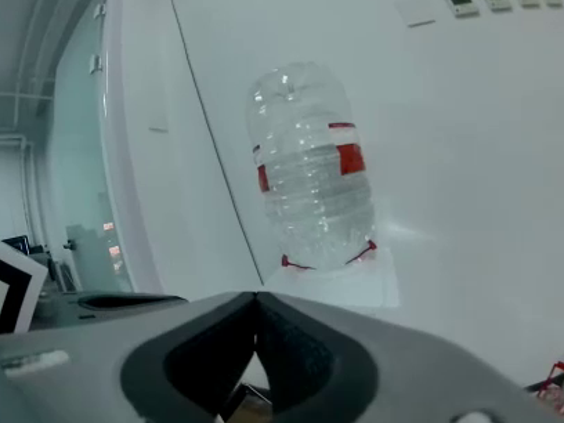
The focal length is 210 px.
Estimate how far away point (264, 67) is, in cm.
65.9
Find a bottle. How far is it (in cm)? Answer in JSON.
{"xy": [303, 133], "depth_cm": 39.4}
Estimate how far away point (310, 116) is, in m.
0.391
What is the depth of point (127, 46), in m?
0.767
